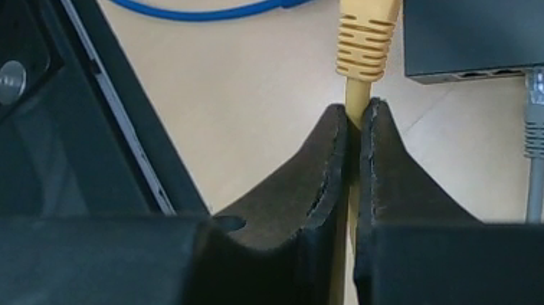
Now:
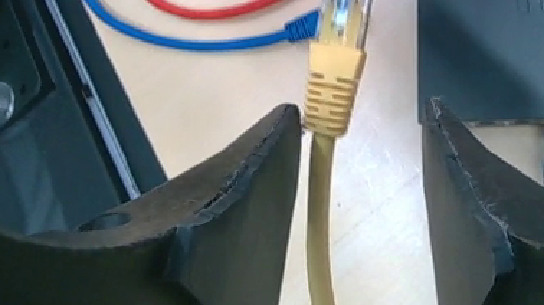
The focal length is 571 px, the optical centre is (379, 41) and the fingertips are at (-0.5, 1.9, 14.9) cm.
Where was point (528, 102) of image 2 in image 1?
[510, 52]
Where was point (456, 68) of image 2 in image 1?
[441, 24]
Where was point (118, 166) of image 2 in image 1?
[127, 136]
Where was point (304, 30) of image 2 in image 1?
out of view
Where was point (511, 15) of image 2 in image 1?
out of view
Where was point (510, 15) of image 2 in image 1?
out of view
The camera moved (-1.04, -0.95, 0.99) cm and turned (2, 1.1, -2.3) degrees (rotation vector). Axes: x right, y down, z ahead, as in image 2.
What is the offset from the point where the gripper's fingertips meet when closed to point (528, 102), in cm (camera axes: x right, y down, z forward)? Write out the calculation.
Match in image 1: (510, 52)
Lens distortion: small
Corrected for the turn = (510, 52) rotated by (-2, -1.1, 2.3) degrees = (498, 77)
Shift in x = 498 - 528 = -30 px
Pixels from centre = 498 - 379 = 119 px
Depth = (focal length * move right - pixels from centre * move ahead) / shift = (571 * (-1.04) - 119 * 0.99) / (-30) = (-593.84 - 117.81) / (-30) = -711.65 / (-30) = 23.7 cm
Right of the camera = (x - centre x) * depth / focal length = (528 - 379) * 23.7 / 571 = 6.2 cm
Down from the camera = (y - centre y) * depth / focal length = (102 - 41) * 23.7 / 571 = 2.5 cm
From the fingertips = (right, down, depth) - fingertips = (6.2, 2.5, 23.7) - (-0.5, 1.9, 14.9) = (6.7, 0.6, 8.8) cm
Between the fingers? no
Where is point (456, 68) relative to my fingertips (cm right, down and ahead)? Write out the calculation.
Match in image 1: (441, 24)
Lens distortion: small
Corrected for the turn = (441, 24) rotated by (-2, -1.1, 2.3) degrees = (430, 46)
Shift in x = 430 - 456 = -26 px
Pixels from centre = 430 - 379 = 51 px
Depth = (focal length * move right - pixels from centre * move ahead) / shift = (571 * (-1.04) - 51 * 0.99) / (-26) = (-593.84 - 50.49) / (-26) = -644.33 / (-26) = 24.8 cm
Right of the camera = (x - centre x) * depth / focal length = (456 - 379) * 24.8 / 571 = 3.3 cm
Down from the camera = (y - centre y) * depth / focal length = (68 - 41) * 24.8 / 571 = 1.2 cm
From the fingertips = (right, down, depth) - fingertips = (3.3, 1.2, 24.8) - (-0.5, 1.9, 14.9) = (3.8, -0.7, 9.9) cm
Between the fingers? no
